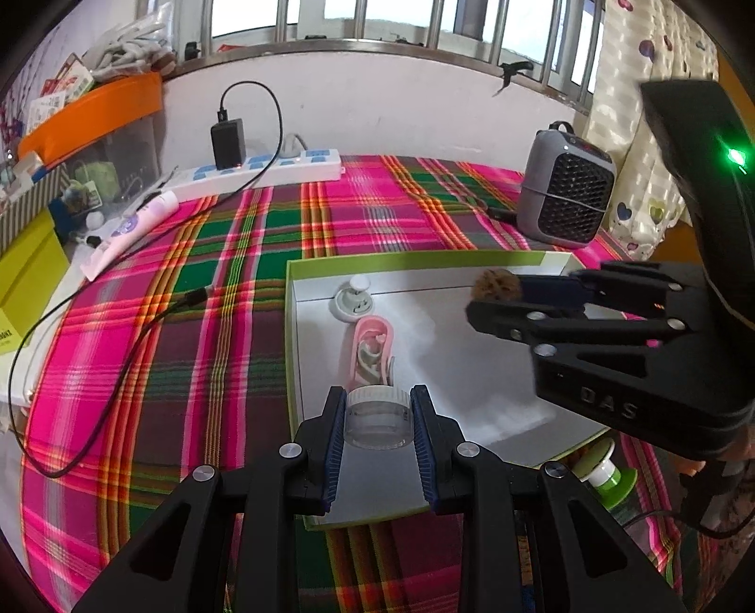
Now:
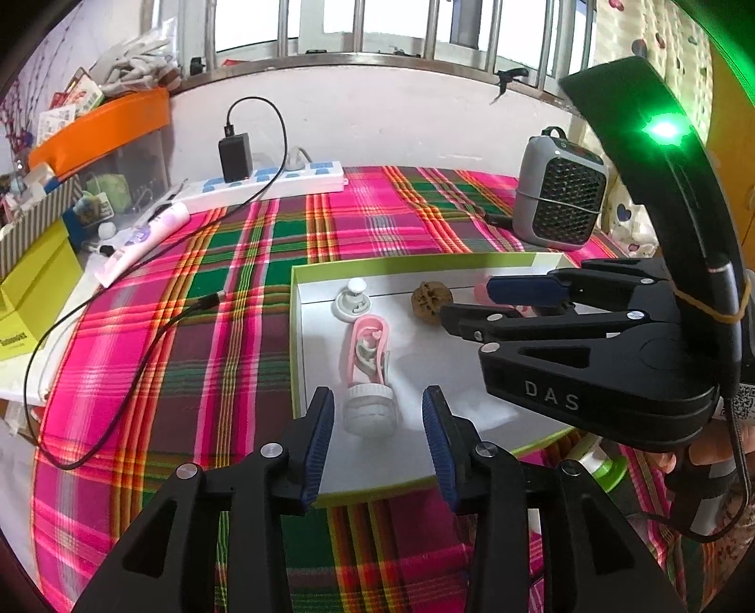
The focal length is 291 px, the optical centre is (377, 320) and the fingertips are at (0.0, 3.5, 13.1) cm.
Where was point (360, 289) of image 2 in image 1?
[363, 287]
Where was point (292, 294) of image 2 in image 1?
[287, 291]
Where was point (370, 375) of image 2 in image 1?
[373, 383]
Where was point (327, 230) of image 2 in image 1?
[323, 221]
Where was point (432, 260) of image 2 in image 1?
[436, 256]
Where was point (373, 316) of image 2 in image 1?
[376, 317]
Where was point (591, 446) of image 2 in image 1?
[602, 457]
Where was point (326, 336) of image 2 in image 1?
[324, 337]
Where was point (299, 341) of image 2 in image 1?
[295, 343]
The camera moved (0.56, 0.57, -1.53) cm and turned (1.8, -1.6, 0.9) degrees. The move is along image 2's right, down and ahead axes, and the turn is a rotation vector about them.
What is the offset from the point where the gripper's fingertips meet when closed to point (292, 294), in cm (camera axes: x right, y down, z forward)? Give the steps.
Match in image 1: (287, 291)
Lens distortion: small
Corrected for the turn = (287, 291) rotated by (-1.8, 1.6, -0.9) degrees = (296, 302)
Disparity in y = 302 − 294 = 8 px, too small to triangulate
Estimated depth ≈ 17.1 cm
Right of the camera = (x − centre x) × depth / focal length = (292 − 377) × 17.1 / 291 = -5.0 cm
Down from the camera = (y − centre y) × depth / focal length = (294 − 320) × 17.1 / 291 = -1.5 cm
From the fingertips = (right, down, depth) − fingertips = (-5.0, -1.5, 17.1) − (0.0, 3.5, 13.1) = (-5.0, -5.0, 4.0) cm
Between the fingers? no
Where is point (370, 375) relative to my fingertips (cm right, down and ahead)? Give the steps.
Match in image 1: (373, 383)
Lens distortion: small
Corrected for the turn = (373, 383) rotated by (-1.8, 1.6, -0.9) degrees = (382, 393)
Disparity in y = 393 − 375 = 18 px
Pixels from centre = 393 − 320 = 73 px
Depth = (focal length × move down − pixels from centre × move ahead) / disparity = (291 × 0.57 − 73 × (-1.53)) / 18 = (165.87 − (-111.69)) / 18 = 277.56 / 18 = 15.4 cm
Right of the camera = (x − centre x) × depth / focal length = (370 − 377) × 15.4 / 291 = -0.4 cm
Down from the camera = (y − centre y) × depth / focal length = (375 − 320) × 15.4 / 291 = 2.9 cm
From the fingertips = (right, down, depth) − fingertips = (-0.4, 2.9, 15.4) − (0.0, 3.5, 13.1) = (-0.4, -0.6, 2.3) cm
Between the fingers? no
